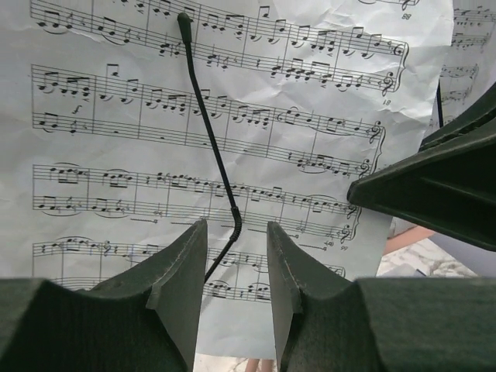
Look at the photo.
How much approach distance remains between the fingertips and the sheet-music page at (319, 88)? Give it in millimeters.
69
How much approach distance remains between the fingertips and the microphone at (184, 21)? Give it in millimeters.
74
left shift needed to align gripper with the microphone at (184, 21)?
Yep.
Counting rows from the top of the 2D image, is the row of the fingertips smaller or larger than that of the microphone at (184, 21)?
Larger.
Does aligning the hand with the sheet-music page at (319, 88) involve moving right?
Yep.
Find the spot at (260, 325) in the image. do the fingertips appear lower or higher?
Higher.
